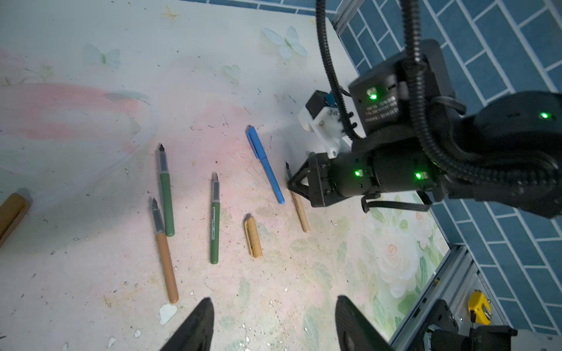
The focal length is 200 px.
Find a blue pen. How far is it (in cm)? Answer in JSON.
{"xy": [252, 135], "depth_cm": 34.0}
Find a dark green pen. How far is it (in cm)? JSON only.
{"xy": [215, 205], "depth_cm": 28.1}
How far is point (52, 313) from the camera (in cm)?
19.2
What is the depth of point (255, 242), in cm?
28.9
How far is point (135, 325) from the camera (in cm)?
21.6
